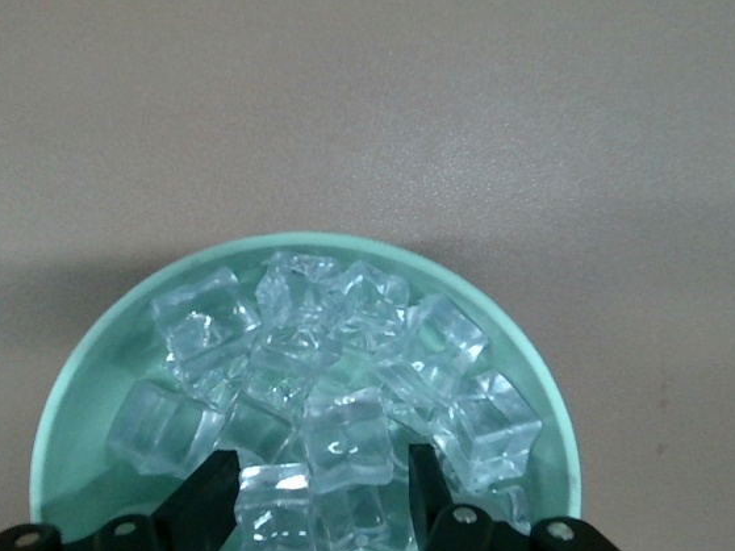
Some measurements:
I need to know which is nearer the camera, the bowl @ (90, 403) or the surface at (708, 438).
Should be the bowl @ (90, 403).

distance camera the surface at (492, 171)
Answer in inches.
Roughly 7 inches from the viewpoint.

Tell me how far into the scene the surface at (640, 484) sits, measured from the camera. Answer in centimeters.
Around 18 centimeters.

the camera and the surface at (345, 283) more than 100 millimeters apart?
Yes

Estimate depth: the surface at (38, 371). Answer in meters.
0.17 meters, roughly.

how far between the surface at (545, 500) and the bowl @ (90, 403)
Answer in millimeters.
My estimate is 130 millimeters.

